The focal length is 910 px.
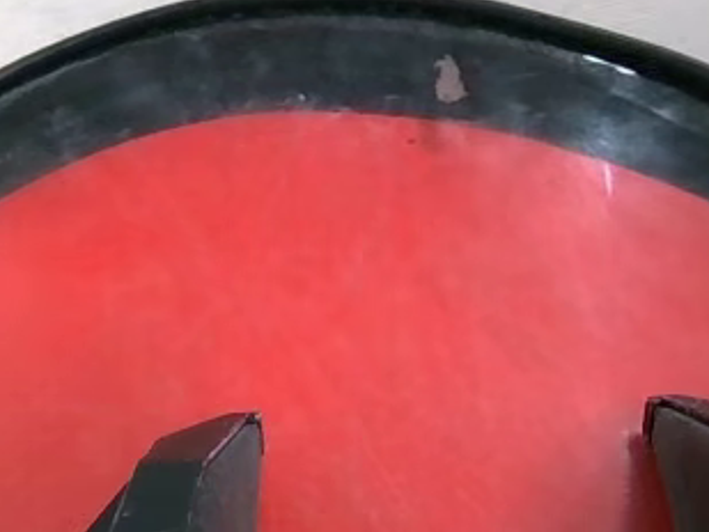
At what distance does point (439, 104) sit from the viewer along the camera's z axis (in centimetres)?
14.3

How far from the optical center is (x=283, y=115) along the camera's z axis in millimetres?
143

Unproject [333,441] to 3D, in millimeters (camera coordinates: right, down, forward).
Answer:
(-3, 22, 113)

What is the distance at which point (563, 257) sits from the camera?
0.127 metres

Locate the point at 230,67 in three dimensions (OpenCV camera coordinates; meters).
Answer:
(-0.020, -0.032, 0.149)

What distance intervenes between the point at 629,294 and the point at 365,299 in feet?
0.118

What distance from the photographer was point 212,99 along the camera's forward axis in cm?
14.6

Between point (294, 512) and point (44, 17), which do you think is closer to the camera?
point (294, 512)

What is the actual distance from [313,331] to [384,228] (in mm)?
19

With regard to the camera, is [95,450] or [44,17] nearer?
[95,450]

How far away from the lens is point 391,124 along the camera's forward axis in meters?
0.141

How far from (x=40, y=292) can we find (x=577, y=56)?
0.089 m

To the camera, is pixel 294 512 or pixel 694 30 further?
pixel 694 30

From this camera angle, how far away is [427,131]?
14.0 cm

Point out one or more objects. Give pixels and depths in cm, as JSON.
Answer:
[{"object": "table tennis paddle", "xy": [409, 377], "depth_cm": 11.8}]

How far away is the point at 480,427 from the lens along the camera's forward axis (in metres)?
0.113

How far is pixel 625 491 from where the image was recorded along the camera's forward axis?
0.108m

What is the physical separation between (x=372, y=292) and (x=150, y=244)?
33 millimetres
